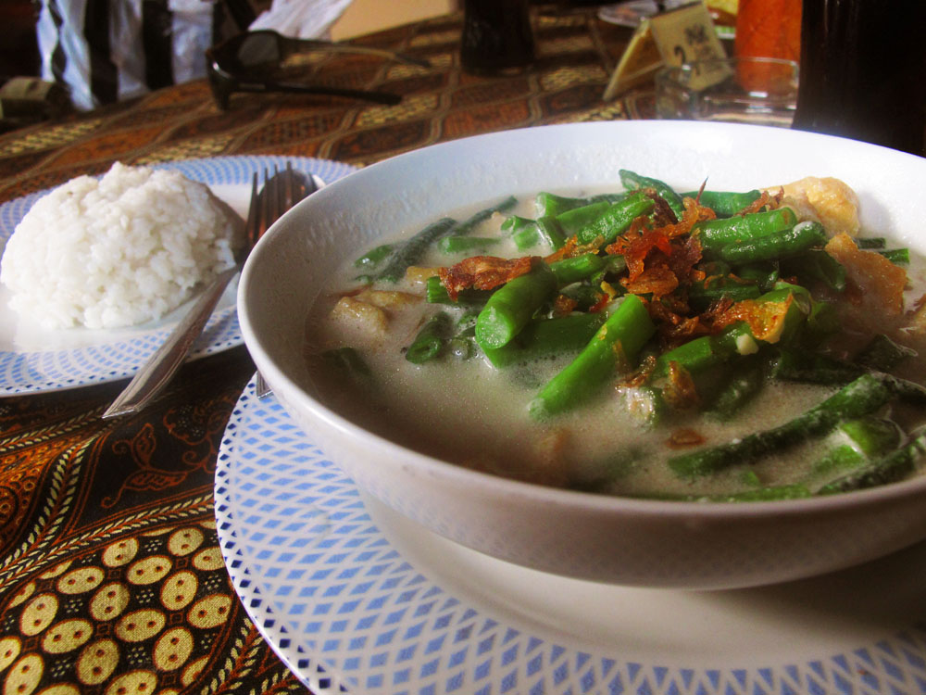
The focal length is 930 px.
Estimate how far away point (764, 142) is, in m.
0.38
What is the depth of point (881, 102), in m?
0.41
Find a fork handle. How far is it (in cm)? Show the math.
Location: (169, 351)
Opposite edges: (106, 418), (236, 266)
Size in pixels = √((236 − 106)² + (418 − 266)²) = 200 px
Physical size ≈ 7.8 cm
Depth = focal length × physical size / size in pixels = 930 × 7.8 / 200 = 36.3 cm
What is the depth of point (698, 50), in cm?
60.0
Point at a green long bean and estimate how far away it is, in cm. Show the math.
Location: (788, 432)
Opposite edges: (677, 474), (888, 389)
Size in pixels = √((888 − 677)² + (474 − 389)²) = 227 px
Physical size ≈ 6.6 cm
Depth = focal length × physical size / size in pixels = 930 × 6.6 / 227 = 27.0 cm
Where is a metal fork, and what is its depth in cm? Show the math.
Location: (205, 305)
Opposite edges: (106, 418), (294, 171)
Size in pixels = √((294 − 106)² + (418 − 171)²) = 310 px
Physical size ≈ 13.1 cm
Depth = focal length × physical size / size in pixels = 930 × 13.1 / 310 = 39.3 cm
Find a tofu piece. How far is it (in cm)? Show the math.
Location: (823, 203)
Opposite edges: (769, 188), (857, 219)
Size in pixels = √((857 − 769)² + (219 − 188)²) = 93 px
Physical size ≈ 3.5 cm
Depth = focal length × physical size / size in pixels = 930 × 3.5 / 93 = 35.0 cm
